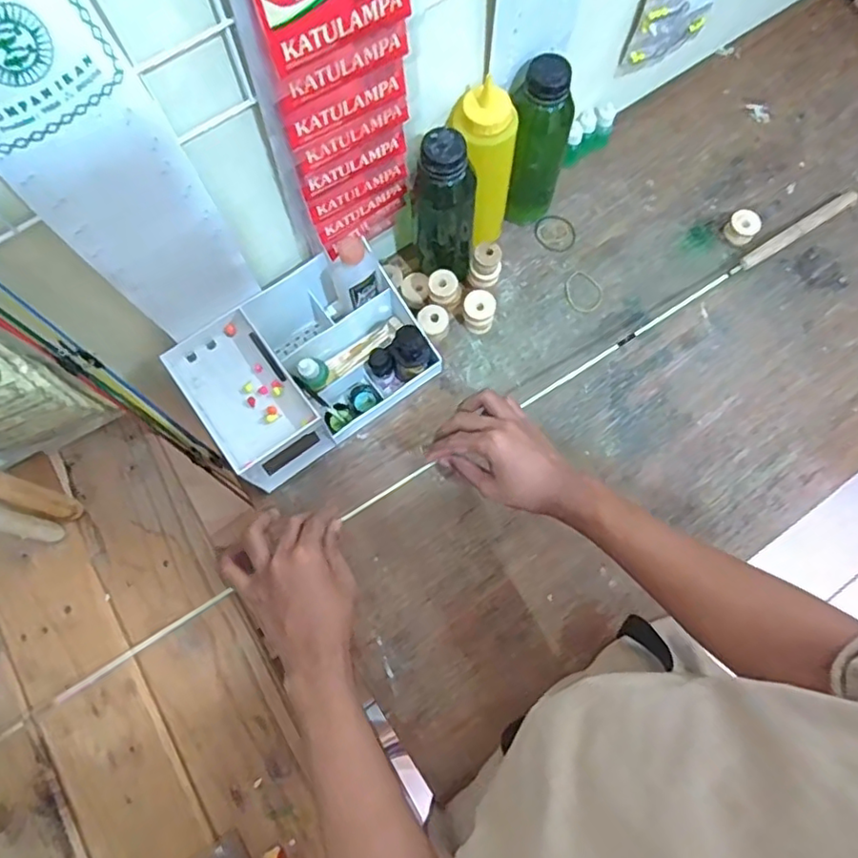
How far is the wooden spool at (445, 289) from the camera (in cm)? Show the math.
Edge pixels: (447, 269), (447, 309)
True size ≈ 4.1 cm
Apparent size = 309 - 269 = 40 px
Focal length ≈ 600 px
Distance = focal length × true size / apparent size = 600 × 4.1 / 40 = 61.5 cm
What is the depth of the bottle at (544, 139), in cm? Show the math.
Edge pixels: (545, 53), (537, 221)
True size ≈ 17.5 cm
Apparent size = √((545 - 537)² + (221 - 53)²) = 168 px
Distance = focal length × true size / apparent size = 600 × 17.5 / 168 = 62.5 cm
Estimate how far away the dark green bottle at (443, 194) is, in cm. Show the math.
Edge pixels: (442, 126), (431, 274)
True size ≈ 15.0 cm
Apparent size = √((442 - 431)² + (274 - 126)²) = 148 px
Distance = focal length × true size / apparent size = 600 × 15.0 / 148 = 60.8 cm
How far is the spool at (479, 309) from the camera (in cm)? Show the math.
Edge pixels: (479, 289), (479, 334)
True size ≈ 4.9 cm
Apparent size = 334 - 289 = 45 px
Distance = focal length × true size / apparent size = 600 × 4.9 / 45 = 65.3 cm
